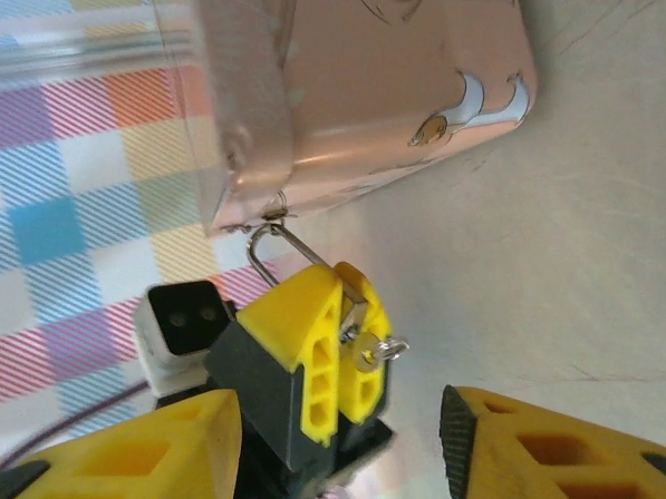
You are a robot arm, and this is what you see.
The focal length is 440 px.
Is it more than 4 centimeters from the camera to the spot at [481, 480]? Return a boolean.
True
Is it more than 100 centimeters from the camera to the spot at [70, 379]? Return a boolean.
False
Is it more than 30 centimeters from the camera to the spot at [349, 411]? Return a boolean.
False
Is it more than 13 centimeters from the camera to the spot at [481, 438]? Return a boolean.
False
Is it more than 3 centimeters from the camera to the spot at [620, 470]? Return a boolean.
True
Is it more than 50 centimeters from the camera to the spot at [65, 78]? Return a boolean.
True
